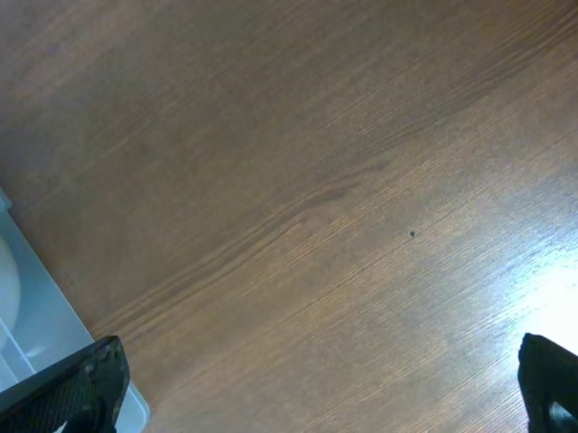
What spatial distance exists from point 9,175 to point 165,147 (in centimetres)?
18.1

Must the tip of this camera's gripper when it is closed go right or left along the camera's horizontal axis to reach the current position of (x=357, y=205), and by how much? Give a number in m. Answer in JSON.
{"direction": "right", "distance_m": 0.062}

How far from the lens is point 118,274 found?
42.4 centimetres

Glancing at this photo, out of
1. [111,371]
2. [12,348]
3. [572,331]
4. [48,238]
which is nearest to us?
[111,371]

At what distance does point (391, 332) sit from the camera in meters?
0.380

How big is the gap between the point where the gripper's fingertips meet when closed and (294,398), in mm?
334

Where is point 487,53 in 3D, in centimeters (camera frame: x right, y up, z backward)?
(19.6, 16.1, -37.1)

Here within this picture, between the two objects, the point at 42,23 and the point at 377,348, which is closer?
the point at 377,348

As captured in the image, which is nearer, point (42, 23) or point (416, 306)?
point (416, 306)

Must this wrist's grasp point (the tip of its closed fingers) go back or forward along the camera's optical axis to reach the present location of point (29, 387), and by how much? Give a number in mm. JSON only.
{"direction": "back", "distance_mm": 23}

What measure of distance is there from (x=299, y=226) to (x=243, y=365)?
0.152 m

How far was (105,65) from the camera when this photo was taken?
43.1 cm

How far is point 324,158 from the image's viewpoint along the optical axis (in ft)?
1.291

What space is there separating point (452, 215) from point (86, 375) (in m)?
0.355

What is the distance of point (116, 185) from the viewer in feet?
1.399

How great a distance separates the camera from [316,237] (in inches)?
15.47

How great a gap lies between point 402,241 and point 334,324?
0.107 metres

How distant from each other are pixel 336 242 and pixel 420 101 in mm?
163

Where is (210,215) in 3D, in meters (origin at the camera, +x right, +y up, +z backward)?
(-0.080, 0.001, -0.410)

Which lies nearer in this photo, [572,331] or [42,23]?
[572,331]

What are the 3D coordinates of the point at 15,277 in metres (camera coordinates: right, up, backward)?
(-0.273, -0.061, -0.407)

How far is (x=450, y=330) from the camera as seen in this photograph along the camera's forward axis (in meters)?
0.371

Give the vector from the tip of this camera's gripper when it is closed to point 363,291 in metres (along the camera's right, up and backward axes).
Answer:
(0.068, -0.040, -0.290)

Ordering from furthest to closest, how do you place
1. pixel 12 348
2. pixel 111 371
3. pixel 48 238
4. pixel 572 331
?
pixel 48 238 → pixel 572 331 → pixel 12 348 → pixel 111 371

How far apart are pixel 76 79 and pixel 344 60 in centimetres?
29.0

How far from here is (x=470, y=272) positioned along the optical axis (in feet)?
1.212

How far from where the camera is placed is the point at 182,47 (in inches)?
16.48
